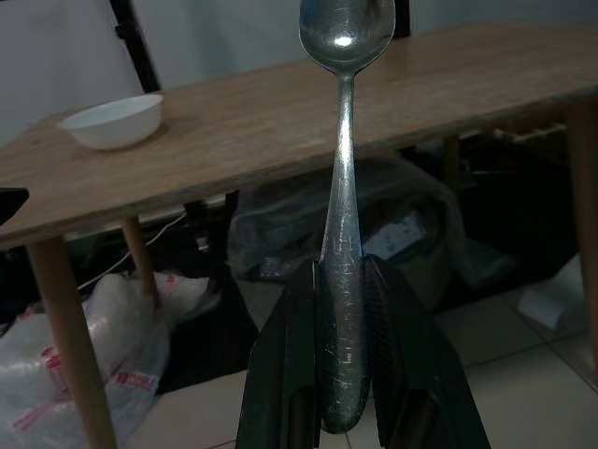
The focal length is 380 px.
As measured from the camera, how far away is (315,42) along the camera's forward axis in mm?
135

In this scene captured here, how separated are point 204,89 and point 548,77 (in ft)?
2.13

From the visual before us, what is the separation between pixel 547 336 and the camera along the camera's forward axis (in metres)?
0.89

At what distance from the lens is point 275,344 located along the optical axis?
0.252 ft

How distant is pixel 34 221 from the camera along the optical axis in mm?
399

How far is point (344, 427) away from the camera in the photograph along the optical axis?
0.09 m

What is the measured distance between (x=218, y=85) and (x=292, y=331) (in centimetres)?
86.8

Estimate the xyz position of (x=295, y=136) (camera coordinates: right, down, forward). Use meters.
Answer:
(-0.004, -0.102, 0.462)

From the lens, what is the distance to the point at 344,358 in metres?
0.08

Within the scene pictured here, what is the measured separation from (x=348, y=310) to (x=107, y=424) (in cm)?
73.3

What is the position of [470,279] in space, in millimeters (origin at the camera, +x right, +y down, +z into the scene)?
(463, 160, 1020)

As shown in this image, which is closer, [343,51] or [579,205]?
[343,51]

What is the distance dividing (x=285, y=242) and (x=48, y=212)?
451 mm

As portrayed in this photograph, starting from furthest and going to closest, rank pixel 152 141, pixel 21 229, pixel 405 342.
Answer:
pixel 152 141 → pixel 21 229 → pixel 405 342

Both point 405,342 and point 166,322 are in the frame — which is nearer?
point 405,342

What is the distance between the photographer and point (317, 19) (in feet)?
0.43

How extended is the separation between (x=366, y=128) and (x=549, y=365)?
735 mm

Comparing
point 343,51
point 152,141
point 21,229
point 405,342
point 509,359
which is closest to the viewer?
point 405,342

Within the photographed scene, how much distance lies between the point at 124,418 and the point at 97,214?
0.70 metres

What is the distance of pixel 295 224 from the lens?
0.79 meters

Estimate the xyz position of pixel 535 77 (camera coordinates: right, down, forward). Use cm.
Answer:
(32.8, -19.7, 52.3)

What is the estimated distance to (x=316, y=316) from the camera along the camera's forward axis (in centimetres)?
8.4
